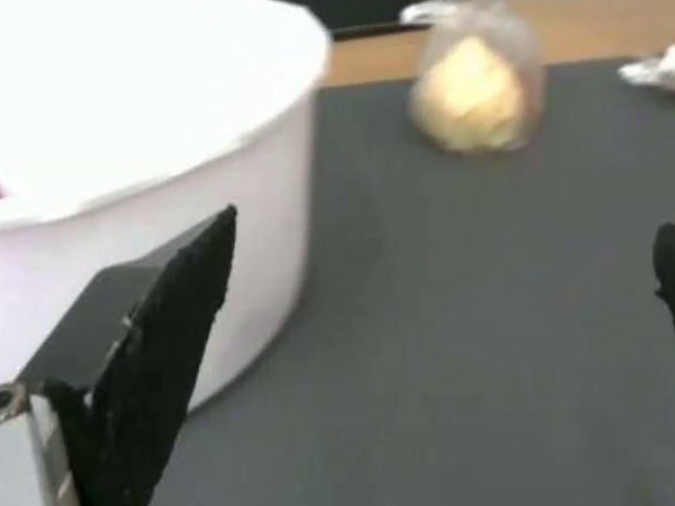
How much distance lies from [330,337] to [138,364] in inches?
6.59

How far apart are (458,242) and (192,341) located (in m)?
0.214

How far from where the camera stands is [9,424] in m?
0.078

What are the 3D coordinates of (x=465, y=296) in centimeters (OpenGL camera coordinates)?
(6.4, -1.6, -27.0)

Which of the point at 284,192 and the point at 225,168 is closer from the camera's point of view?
the point at 225,168

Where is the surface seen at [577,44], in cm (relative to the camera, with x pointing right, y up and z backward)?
(26.0, 17.0, -56.5)

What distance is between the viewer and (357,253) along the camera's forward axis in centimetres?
30.4

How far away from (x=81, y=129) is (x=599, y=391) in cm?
30.0

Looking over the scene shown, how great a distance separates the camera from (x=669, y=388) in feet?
0.705

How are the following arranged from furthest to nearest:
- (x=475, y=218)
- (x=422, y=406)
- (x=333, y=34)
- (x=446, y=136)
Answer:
1. (x=333, y=34)
2. (x=446, y=136)
3. (x=475, y=218)
4. (x=422, y=406)

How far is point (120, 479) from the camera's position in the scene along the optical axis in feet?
0.293

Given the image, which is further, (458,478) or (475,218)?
(475,218)

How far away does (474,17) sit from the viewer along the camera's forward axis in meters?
0.391

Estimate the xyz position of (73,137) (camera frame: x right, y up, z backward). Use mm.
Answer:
(-152, 50, -336)

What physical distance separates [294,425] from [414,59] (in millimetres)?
411

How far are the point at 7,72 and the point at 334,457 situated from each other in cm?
24.8

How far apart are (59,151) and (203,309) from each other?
10.19 inches

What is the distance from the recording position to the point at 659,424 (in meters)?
0.203

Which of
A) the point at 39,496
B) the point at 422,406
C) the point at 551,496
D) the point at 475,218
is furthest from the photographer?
the point at 475,218

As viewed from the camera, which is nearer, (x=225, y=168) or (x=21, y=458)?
(x=21, y=458)

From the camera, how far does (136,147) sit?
0.345 metres

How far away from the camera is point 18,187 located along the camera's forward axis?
32.3 centimetres

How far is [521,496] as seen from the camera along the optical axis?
0.622ft
